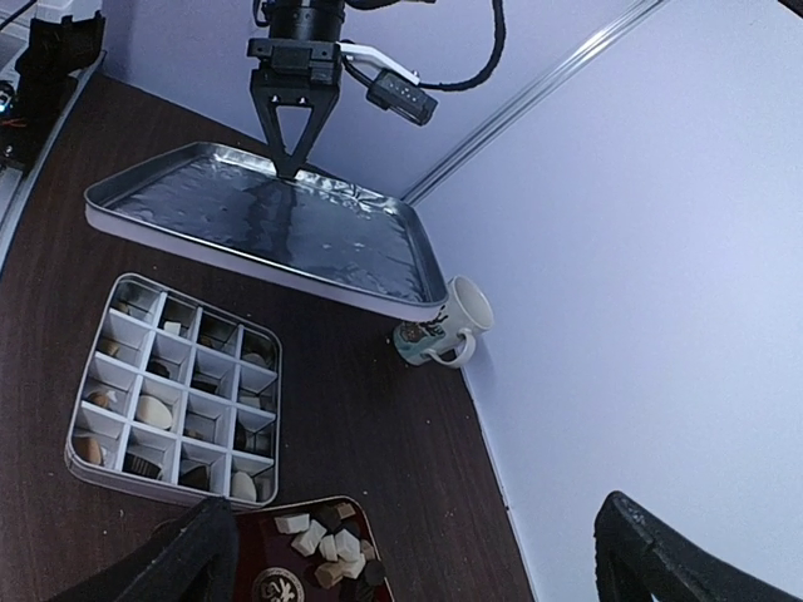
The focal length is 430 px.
If the camera were level and pointing due north, would the white divided box near column 173, row 350 be toward the west or east?
west

Splitting the image down the middle, would the left piece hold less or more of the tray near column 210, row 203 than the right piece?
more

